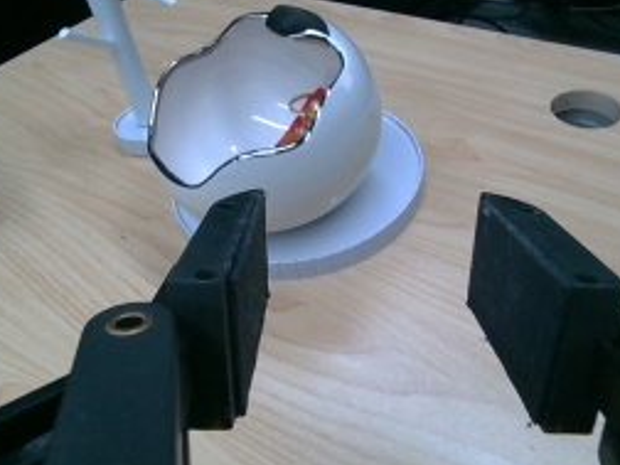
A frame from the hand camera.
Q: Compute the depth of point (345,453) in camera coordinates.
A: Approx. 0.239 metres
Q: Compute the depth of point (79,143) in camera coordinates.
A: Approx. 0.445 metres
Q: Compute the depth of the small black oval cap @ (298,20) in camera coordinates.
A: Approx. 0.275 metres
Q: Compute the depth of point (15,99) in camera coordinates.
A: Approx. 0.516 metres
Q: Compute the depth of point (109,148) in camera coordinates.
A: Approx. 0.433 metres
Q: Compute the depth of point (217,99) in camera coordinates.
A: Approx. 0.347 metres
Q: What's the distance to point (271,47) from the camera position?
A: Approx. 0.337 metres
